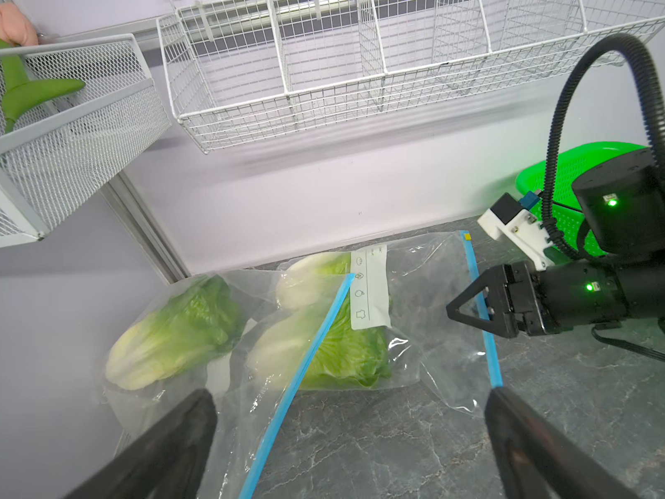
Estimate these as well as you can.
So how far away from us is the point at (125, 279) in this picture?
Options: 50.3cm | 25.3cm | 12.7cm | 99.9cm
Answer:
50.3cm
Which is nearer to us in this shot, the point at (377, 483) or the point at (547, 446)?
Options: the point at (547, 446) | the point at (377, 483)
Answer:
the point at (547, 446)
What depth does the camera see the point at (326, 164) at?
Options: 34.7cm | 54.4cm | 85.2cm | 22.2cm
Answer:
54.4cm
How far does the camera sit from the point at (370, 324)?
Options: 64.6cm | 32.7cm | 23.2cm | 45.9cm
Answer:
32.7cm
Say the depth of the point at (336, 67).
Options: 42.9cm | 14.3cm | 29.8cm | 20.7cm
Answer:
42.9cm
Please report the distance between the lens and the point at (70, 70).
Options: 128.6cm | 68.8cm | 36.8cm | 19.6cm
Answer:
36.8cm
